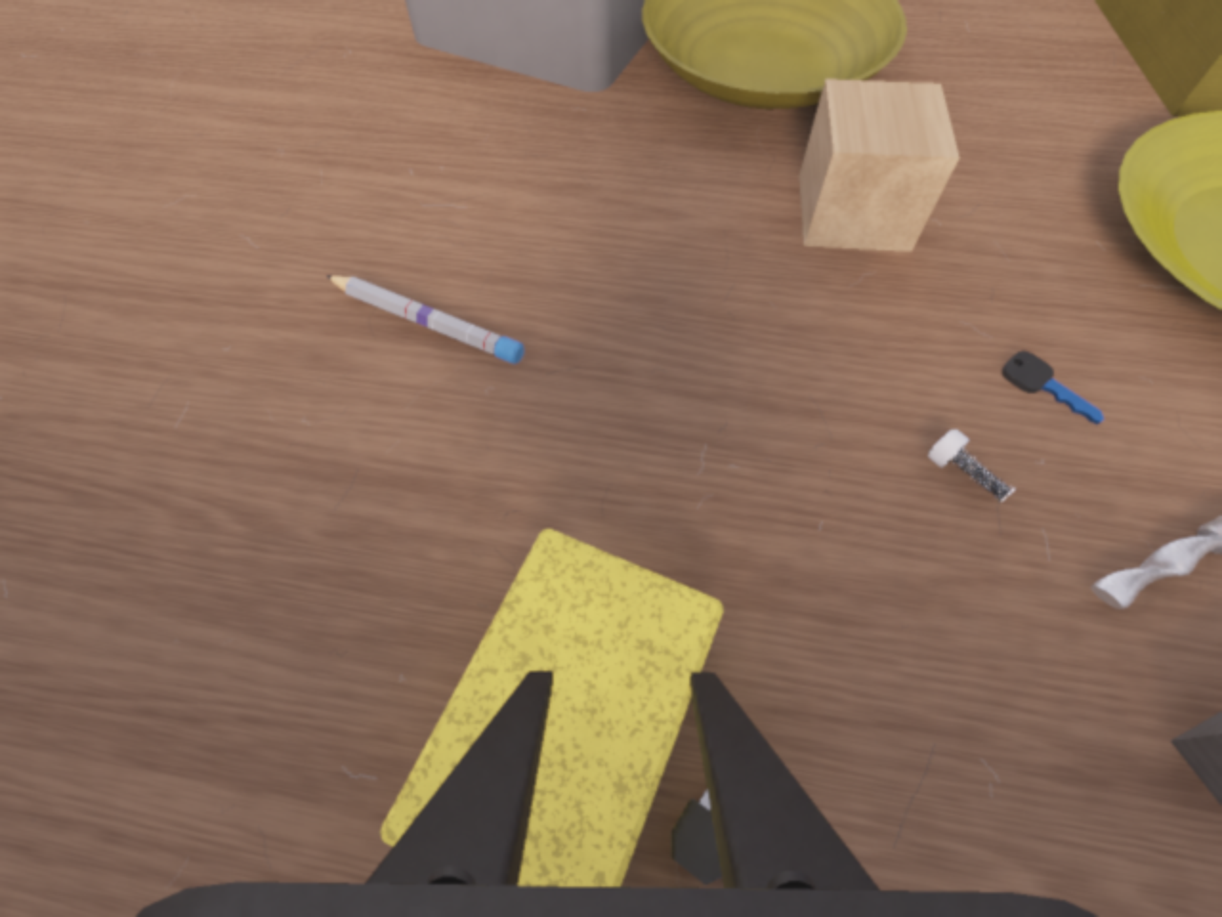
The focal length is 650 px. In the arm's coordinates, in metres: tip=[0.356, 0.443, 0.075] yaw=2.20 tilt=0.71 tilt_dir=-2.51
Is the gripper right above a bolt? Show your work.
Bolt: pixel (957, 457)
Going straight down, the gripper lands at: (621, 718)
Offset right in the image ≈ 0.135 m
Offset up in the image ≈ 0.104 m
Image right, in the arm's axes = (cos(yaw), sin(yaw)) = (cos(2.20), sin(2.20)) = (-0.589, 0.808)
Image up, in the arm's axes = (-sin(yaw), cos(yaw)) = (-0.808, -0.589)
Move = offset right * image right + offset up * image up = 0.135 * (-0.589, 0.808) + 0.104 * (-0.808, -0.589) = (-0.164, 0.048) m
Goal = tip + move = (0.356, 0.443) + (-0.164, 0.048) = (0.192, 0.491) m
Distance to move = sqrt((-0.164)^2 + 0.048^2) = 0.171 m
Lined up (within 0.02 m)? 0.171 >= 0.02, so no
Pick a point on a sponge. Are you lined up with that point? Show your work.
Sponge: pixel (598, 705)
Going straight down, the gripper lands at: (621, 718)
Offset right in the image ≈ -0.007 m
Offset up in the image ≈ 0.004 m
Image right, in the arm's axes = (cos(yaw), sin(yaw)) = (cos(2.20), sin(2.20)) = (-0.589, 0.808)
Image up, in the arm's axes = (-sin(yaw), cos(yaw)) = (-0.808, -0.589)
Move = offset right * image right + offset up * image up = -0.007 * (-0.589, 0.808) + 0.004 * (-0.808, -0.589) = (0.001, -0.008) m
Goal = tip + move = (0.356, 0.443) + (0.001, -0.008) = (0.357, 0.435) m
Distance to move = sqrt(0.001^2 + (-0.008)^2) = 0.008 m
Lined up (within 0.02 m)? 0.008 < 0.02, so yes
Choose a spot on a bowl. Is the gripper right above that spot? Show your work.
Bowl: pixel (774, 44)
Going straight down, the gripper lands at: (621, 718)
Offset right in the image ≈ 0.095 m
Offset up in the image ≈ 0.407 m
Image right, in the arm's axes = (cos(yaw), sin(yaw)) = (cos(2.20), sin(2.20)) = (-0.589, 0.808)
Image up, in the arm's axes = (-sin(yaw), cos(yaw)) = (-0.808, -0.589)
Move = offset right * image right + offset up * image up = 0.095 * (-0.589, 0.808) + 0.407 * (-0.808, -0.589) = (-0.385, -0.163) m
Goal = tip + move = (0.356, 0.443) + (-0.385, -0.163) = (-0.029, 0.280) m
Distance to move = sqrt((-0.385)^2 + (-0.163)^2) = 0.418 m
Lined up (within 0.02 m)? 0.418 >= 0.02, so no
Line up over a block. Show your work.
Block: pixel (875, 165)
Going straight down, the gripper lands at: (621, 718)
Offset right in the image ≈ 0.112 m
Offset up in the image ≈ 0.232 m
Image right, in the arm's axes = (cos(yaw), sin(yaw)) = (cos(2.20), sin(2.20)) = (-0.589, 0.808)
Image up, in the arm's axes = (-sin(yaw), cos(yaw)) = (-0.808, -0.589)
Move = offset right * image right + offset up * image up = 0.112 * (-0.589, 0.808) + 0.232 * (-0.808, -0.589) = (-0.253, -0.046) m
Goal = tip + move = (0.356, 0.443) + (-0.253, -0.046) = (0.103, 0.397) m
Distance to move = sqrt((-0.253)^2 + (-0.046)^2) = 0.257 m
Lined up before the move (within 0.02 m)? 0.257 >= 0.02, so no
